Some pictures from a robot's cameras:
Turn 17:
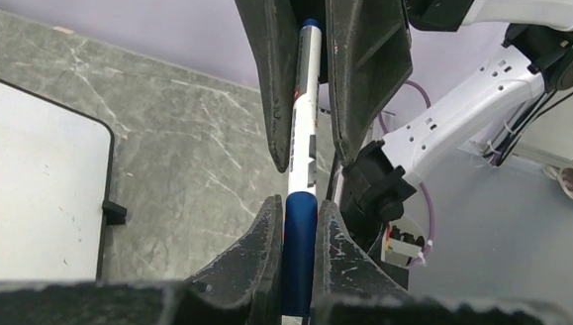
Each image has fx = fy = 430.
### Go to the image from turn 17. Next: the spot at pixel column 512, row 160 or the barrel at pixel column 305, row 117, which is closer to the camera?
the barrel at pixel column 305, row 117

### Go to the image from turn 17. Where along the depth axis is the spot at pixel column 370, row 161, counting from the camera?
approx. 52.9 cm

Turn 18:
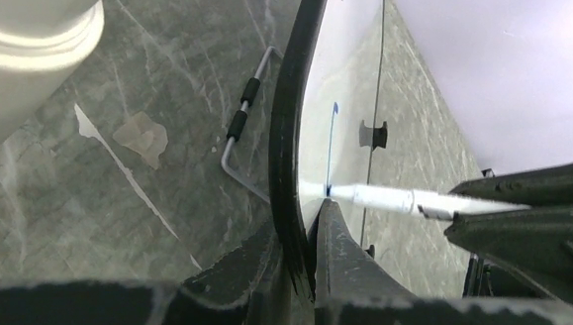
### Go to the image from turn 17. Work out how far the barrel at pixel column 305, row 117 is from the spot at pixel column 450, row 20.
approx. 20.4 cm

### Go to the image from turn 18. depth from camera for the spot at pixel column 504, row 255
approx. 14.6 cm

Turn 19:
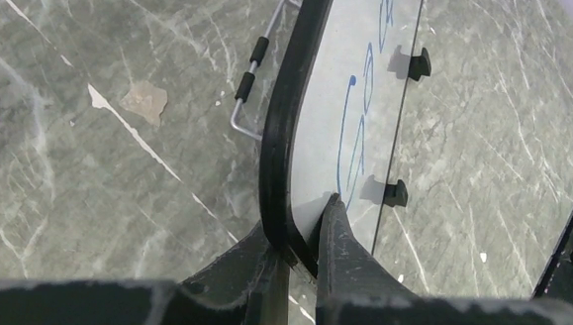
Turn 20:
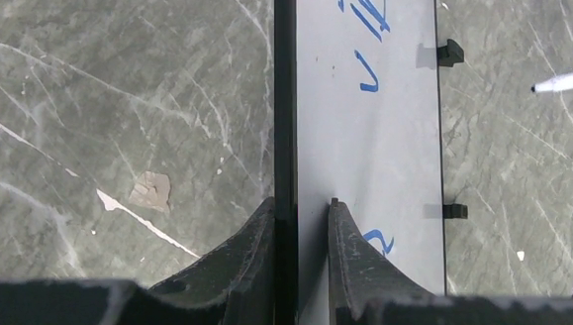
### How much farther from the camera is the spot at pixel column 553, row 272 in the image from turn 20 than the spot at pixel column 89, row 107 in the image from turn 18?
14.5 cm

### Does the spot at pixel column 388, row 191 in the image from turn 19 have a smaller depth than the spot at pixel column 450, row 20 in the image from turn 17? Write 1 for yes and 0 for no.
0

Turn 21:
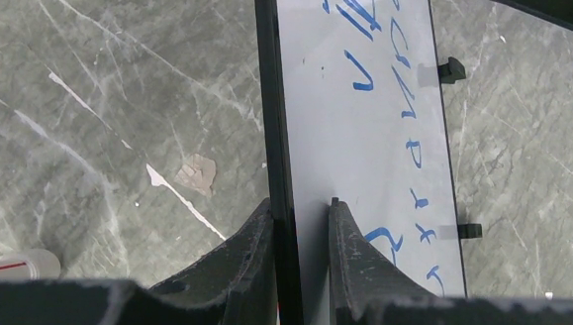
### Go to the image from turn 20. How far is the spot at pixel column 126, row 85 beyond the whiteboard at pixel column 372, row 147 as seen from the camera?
approx. 17.3 cm

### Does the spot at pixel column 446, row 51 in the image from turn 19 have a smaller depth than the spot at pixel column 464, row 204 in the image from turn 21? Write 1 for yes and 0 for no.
0

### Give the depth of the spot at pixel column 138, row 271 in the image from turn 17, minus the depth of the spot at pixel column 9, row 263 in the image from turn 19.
23.6 cm

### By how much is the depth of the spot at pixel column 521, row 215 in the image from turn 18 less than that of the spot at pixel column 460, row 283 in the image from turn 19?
27.3 cm

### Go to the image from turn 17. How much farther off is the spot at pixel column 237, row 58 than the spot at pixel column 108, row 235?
approx. 26.4 cm

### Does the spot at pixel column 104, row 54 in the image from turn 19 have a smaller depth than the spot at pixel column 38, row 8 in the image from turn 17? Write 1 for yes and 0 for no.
1

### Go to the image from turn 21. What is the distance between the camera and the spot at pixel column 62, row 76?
approx. 37.6 cm

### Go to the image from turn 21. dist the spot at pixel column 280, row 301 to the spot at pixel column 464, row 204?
approx. 33.1 cm

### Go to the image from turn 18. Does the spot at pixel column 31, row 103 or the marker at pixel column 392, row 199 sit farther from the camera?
the marker at pixel column 392, row 199

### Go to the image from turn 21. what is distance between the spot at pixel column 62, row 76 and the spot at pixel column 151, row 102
approx. 7.5 cm

